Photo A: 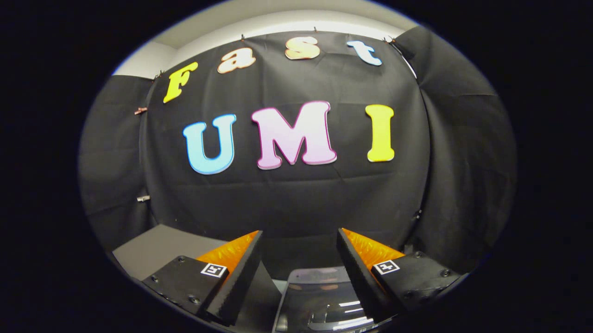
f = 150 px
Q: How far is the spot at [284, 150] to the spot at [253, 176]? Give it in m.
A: Looks like 0.205m.
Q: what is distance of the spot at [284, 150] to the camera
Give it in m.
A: That's 0.670m.
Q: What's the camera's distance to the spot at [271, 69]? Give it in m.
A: 0.601m, roughly.
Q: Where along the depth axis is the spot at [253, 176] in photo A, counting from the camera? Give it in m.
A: The camera is 0.701m from the spot at [253, 176] in photo A.
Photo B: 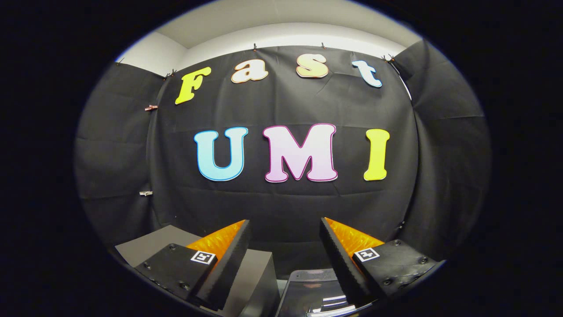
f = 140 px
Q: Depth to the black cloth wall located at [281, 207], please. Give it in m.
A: Approximately 0.731m.
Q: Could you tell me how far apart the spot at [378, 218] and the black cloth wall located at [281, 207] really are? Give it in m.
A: About 0.595m apart.
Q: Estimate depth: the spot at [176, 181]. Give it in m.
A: 0.791m from the camera.
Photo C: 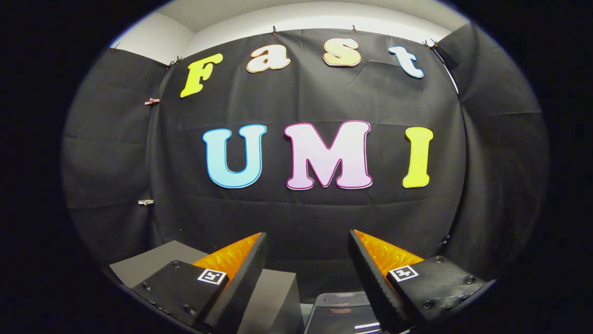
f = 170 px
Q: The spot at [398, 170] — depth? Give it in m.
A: Maybe 0.646m.
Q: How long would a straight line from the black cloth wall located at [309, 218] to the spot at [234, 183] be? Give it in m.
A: Approximately 0.397m.
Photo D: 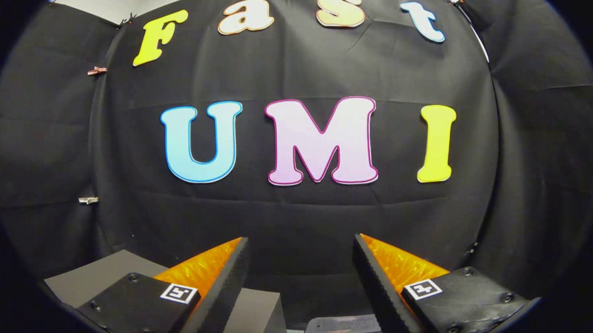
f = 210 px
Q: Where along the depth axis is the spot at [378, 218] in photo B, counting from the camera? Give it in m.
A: Estimated at 0.684m.
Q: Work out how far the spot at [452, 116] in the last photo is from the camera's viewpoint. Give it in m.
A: 0.636m or so.
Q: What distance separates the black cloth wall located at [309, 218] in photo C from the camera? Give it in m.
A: 0.718m.
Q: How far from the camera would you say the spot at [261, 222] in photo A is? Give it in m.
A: That's 0.744m.
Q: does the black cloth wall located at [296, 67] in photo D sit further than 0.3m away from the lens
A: Yes.
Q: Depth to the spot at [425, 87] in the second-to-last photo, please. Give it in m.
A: Close to 0.606m.
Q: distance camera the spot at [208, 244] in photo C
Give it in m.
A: It's 0.822m away.
